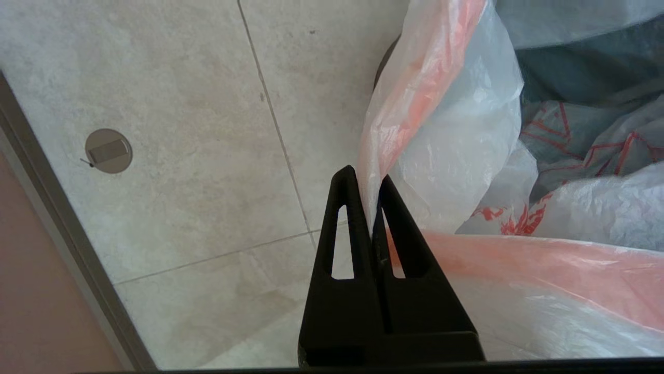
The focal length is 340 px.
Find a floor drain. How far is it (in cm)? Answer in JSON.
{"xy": [107, 144], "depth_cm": 45.3}
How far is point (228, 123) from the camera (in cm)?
45.2
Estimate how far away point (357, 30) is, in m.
0.426
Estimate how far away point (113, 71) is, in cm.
43.2
